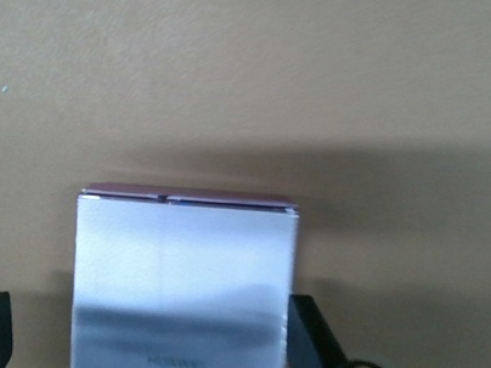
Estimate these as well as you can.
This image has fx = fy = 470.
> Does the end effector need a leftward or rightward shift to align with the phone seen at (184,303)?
Right for the phone seen at (184,303).
